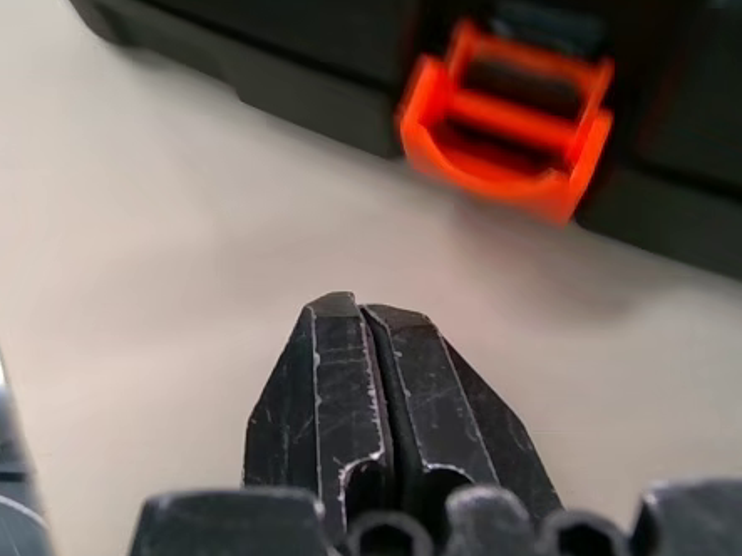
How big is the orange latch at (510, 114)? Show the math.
True size ≈ 2.9 cm
Edge pixels: (413, 78), (601, 149)
Size in the image = √((601 - 413)² + (149 - 78)²) = 201 px
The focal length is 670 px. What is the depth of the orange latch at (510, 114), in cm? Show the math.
Depth = focal length × true size / size in the image = 670 × 2.9 / 201 = 9.7 cm
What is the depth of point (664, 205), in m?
0.11
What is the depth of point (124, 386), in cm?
12.3
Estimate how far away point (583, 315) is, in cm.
11.3
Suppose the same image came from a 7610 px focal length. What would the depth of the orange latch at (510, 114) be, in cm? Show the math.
Depth = focal length × true size / size in the image = 7610 × 2.9 / 201 = 109.8 cm
